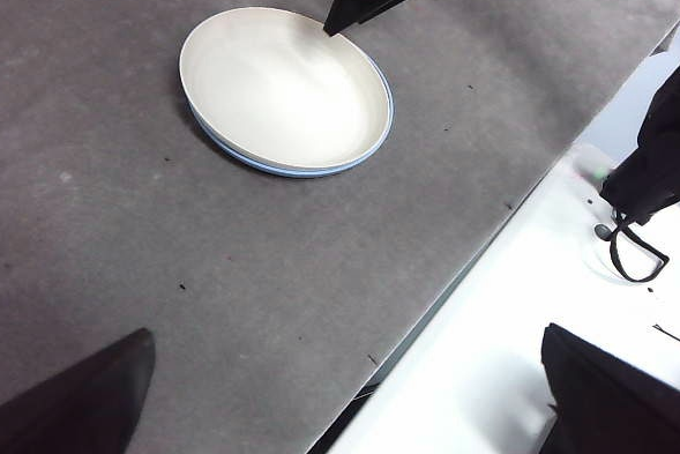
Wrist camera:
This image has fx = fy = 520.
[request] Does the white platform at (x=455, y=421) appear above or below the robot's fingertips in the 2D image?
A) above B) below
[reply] B) below
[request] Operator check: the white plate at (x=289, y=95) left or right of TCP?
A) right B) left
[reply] B) left
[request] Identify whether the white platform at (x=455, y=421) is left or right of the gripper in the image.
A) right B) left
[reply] A) right
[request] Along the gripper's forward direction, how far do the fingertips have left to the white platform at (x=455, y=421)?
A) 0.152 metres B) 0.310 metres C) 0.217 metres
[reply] C) 0.217 metres
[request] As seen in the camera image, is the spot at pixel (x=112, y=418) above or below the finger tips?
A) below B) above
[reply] A) below
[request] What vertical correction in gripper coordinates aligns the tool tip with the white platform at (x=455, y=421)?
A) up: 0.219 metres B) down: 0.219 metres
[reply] B) down: 0.219 metres
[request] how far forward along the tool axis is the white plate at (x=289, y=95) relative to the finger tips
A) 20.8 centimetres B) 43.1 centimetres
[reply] B) 43.1 centimetres
